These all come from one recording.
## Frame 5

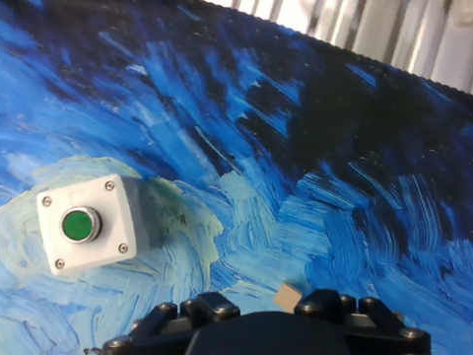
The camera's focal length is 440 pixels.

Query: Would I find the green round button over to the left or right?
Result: left
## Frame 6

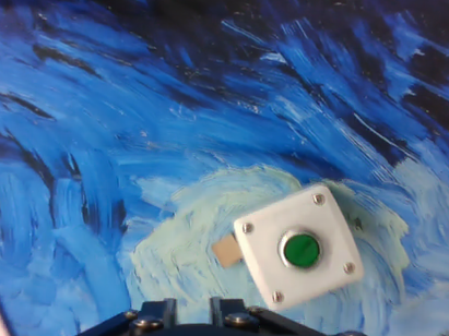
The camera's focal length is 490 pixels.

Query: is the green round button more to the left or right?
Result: right
